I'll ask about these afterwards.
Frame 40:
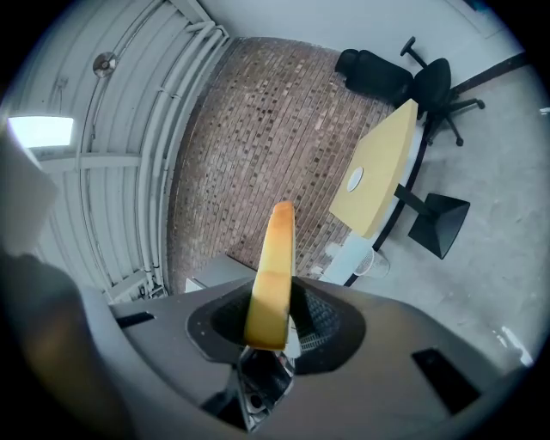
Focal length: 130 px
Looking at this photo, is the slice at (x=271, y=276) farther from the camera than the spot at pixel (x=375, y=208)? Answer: no
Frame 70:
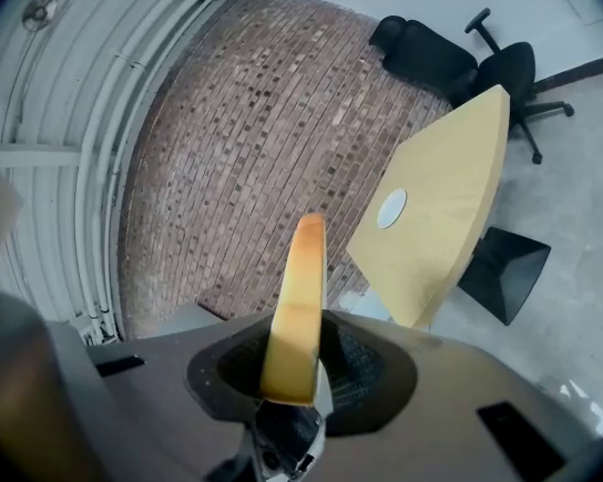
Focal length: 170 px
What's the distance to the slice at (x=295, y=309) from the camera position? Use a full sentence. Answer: The depth at the slice at (x=295, y=309) is 0.10 m.
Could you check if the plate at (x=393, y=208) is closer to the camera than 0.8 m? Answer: yes
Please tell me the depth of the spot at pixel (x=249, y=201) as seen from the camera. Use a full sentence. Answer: The z-distance from the camera to the spot at pixel (x=249, y=201) is 1.05 m.
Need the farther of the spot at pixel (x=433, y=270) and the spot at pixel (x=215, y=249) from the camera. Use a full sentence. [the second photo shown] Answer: Depth comparison of the spot at pixel (x=433, y=270) and the spot at pixel (x=215, y=249): the farther is the spot at pixel (x=215, y=249).
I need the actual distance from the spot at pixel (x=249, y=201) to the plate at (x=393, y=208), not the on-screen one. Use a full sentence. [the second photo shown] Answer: As the crow flies, the spot at pixel (x=249, y=201) to the plate at (x=393, y=208) is 0.85 m.
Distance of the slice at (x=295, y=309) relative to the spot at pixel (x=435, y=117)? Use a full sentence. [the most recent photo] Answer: distance from the spot at pixel (x=435, y=117) to the slice at (x=295, y=309) is roughly 1.47 m
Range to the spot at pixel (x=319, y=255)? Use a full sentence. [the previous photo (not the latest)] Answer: Judging by eye, the spot at pixel (x=319, y=255) is 1.34 m from the camera.
